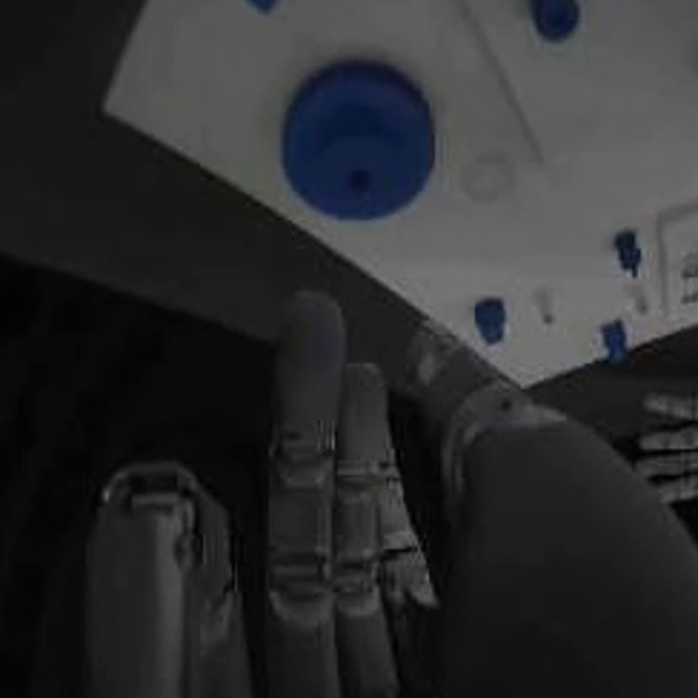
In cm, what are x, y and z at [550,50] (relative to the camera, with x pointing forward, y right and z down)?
(11.0, 6.0, -8.6)

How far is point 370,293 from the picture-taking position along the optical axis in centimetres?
25.7

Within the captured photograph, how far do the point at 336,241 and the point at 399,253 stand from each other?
0.036 meters

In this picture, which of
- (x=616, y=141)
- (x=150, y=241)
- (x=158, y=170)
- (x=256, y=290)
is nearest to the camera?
(x=616, y=141)

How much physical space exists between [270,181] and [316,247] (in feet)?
0.167

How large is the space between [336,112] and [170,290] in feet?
0.488

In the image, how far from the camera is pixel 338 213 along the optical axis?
0.169 metres

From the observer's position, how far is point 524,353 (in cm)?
32.5

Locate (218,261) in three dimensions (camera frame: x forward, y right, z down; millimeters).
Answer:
(224, -75, -41)

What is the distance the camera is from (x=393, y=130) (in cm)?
14.0

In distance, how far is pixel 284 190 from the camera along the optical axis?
0.182 meters

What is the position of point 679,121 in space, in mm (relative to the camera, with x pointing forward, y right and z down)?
(119, 129, -90)

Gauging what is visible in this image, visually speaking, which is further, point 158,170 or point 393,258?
point 393,258

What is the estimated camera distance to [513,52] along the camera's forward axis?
113 millimetres

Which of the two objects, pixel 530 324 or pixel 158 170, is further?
pixel 530 324

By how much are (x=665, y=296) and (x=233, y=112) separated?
0.294m

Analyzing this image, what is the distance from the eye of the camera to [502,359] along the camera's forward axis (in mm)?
332

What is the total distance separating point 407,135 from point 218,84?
72 mm

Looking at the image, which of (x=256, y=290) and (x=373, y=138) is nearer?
(x=373, y=138)

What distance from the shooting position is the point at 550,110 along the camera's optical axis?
0.130 metres

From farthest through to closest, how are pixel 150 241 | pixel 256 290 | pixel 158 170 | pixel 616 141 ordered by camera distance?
pixel 256 290 → pixel 150 241 → pixel 158 170 → pixel 616 141

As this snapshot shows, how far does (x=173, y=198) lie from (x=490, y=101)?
0.475 ft

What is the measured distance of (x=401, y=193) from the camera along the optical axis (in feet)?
0.532
